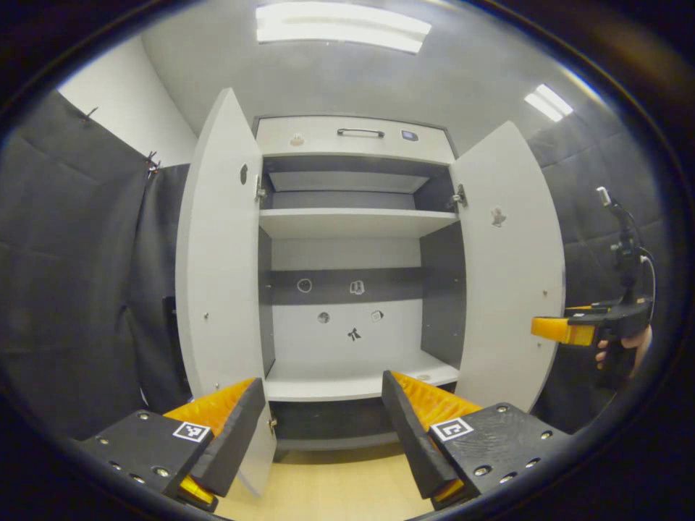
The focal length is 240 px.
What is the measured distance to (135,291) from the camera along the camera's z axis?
66.7 cm

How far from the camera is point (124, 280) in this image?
25.16 inches

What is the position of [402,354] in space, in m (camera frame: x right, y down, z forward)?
(0.172, 0.318, 0.635)

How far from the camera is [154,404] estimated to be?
1.815 ft

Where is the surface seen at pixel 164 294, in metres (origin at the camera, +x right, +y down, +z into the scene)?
(-0.738, 0.157, 0.719)

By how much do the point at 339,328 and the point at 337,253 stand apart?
0.756ft

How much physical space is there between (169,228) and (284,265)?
0.655 metres

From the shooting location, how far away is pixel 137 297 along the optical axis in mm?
666

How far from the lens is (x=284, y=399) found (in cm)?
39.7

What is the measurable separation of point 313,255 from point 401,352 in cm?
42.0

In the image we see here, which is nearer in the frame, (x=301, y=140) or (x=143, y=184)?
(x=301, y=140)

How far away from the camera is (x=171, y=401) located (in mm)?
600

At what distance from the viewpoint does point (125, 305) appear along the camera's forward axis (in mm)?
619

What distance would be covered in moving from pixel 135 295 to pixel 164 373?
0.403 metres

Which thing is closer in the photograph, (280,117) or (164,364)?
(280,117)

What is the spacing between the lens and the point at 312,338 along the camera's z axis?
0.594 m

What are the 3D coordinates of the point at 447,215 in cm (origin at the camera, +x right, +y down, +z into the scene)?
(23.2, -11.4, 48.7)

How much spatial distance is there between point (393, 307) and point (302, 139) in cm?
53.8

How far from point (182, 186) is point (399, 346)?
1171 millimetres

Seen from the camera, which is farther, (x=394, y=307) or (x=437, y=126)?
(x=394, y=307)

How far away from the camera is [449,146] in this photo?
0.478 metres
